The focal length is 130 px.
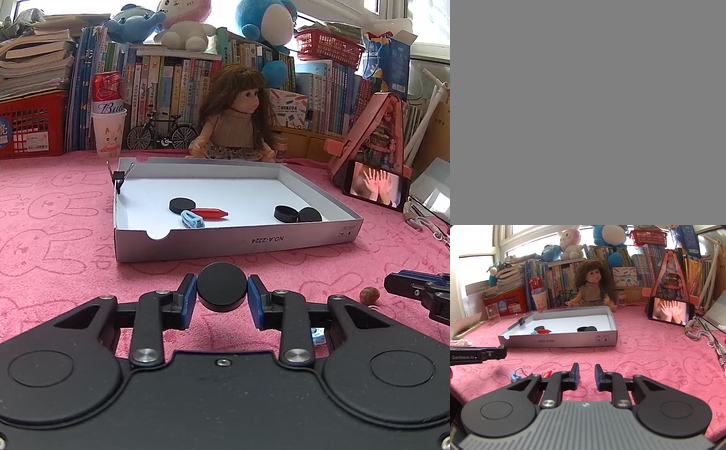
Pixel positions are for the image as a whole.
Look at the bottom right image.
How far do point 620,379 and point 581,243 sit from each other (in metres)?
0.78

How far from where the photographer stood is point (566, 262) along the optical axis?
0.59 m

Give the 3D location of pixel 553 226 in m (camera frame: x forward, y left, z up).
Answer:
(0.632, 0.224, 0.753)

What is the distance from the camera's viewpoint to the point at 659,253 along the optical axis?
1.617ft

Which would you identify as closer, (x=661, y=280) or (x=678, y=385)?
(x=678, y=385)

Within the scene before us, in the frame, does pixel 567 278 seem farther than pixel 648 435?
Yes

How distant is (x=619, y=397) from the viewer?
6.1 centimetres

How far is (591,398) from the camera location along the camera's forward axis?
0.505ft

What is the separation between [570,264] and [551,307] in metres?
0.26

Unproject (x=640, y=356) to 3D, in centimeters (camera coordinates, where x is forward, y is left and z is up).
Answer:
(22.6, -10.2, -3.9)

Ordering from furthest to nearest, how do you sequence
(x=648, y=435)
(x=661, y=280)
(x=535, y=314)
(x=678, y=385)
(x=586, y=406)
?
1. (x=535, y=314)
2. (x=661, y=280)
3. (x=678, y=385)
4. (x=586, y=406)
5. (x=648, y=435)

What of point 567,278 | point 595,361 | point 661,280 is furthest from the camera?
point 567,278

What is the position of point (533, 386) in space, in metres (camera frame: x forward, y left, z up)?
(0.071, 0.033, -0.032)

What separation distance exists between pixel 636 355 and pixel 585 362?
96 millimetres

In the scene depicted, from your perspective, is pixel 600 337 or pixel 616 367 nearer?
pixel 616 367

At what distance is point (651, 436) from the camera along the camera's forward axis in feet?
0.11

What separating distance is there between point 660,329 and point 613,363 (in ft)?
0.67

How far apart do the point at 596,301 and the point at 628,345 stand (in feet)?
1.09

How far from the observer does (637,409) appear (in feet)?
0.17

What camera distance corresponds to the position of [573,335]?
0.26 m

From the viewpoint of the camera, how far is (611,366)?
0.692ft

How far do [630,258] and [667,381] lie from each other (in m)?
0.64

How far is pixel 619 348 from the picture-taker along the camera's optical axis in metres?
0.26
